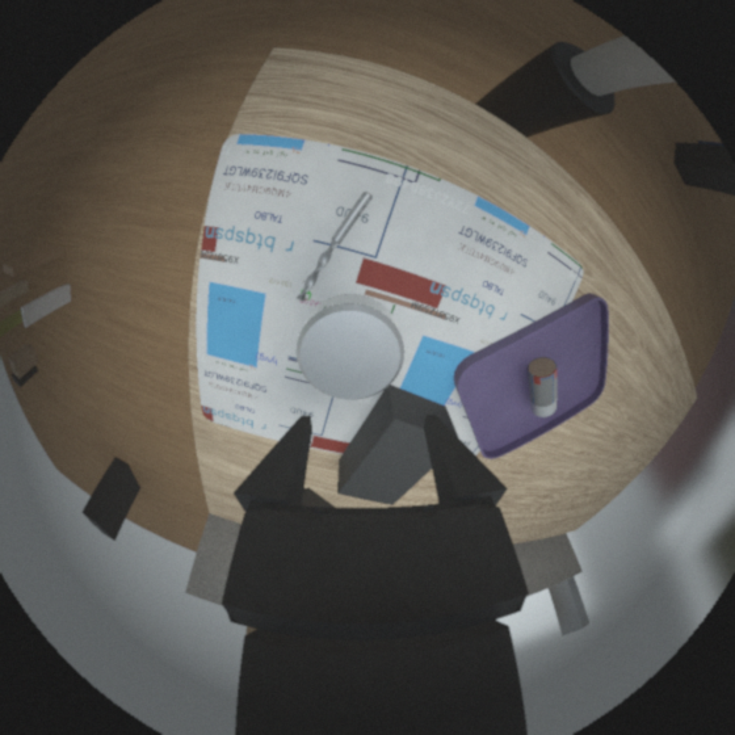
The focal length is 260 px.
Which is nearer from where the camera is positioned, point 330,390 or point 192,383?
point 330,390

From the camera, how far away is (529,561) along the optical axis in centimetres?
58.3

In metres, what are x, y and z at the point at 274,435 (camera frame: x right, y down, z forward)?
(-0.109, 0.079, 0.287)

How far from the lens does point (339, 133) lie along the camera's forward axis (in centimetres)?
14.0

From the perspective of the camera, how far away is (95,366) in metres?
1.041

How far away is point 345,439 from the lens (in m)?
0.292

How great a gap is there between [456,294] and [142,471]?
8.862ft

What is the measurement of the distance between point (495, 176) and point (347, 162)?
120 mm

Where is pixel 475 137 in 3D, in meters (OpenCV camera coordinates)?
(0.087, -0.184, 0.139)

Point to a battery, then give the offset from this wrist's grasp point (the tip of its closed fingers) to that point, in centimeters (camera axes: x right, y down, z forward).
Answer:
[542, 386], offset (17.6, -0.9, 9.3)

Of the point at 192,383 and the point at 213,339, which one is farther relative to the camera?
the point at 192,383

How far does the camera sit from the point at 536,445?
326mm

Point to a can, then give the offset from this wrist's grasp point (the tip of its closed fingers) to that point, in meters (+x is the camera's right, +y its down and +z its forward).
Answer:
(351, 347), offset (-0.013, -0.043, 0.063)

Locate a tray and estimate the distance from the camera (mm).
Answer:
(508, 381), 255 mm

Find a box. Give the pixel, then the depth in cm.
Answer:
(390, 448), 22.7 cm

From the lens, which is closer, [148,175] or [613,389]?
[613,389]

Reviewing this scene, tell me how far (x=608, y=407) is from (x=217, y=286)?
560 millimetres

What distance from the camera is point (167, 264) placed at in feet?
2.685

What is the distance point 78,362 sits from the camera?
1.015 meters

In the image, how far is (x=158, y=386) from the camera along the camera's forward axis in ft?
3.709

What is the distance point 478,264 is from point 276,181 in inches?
6.95
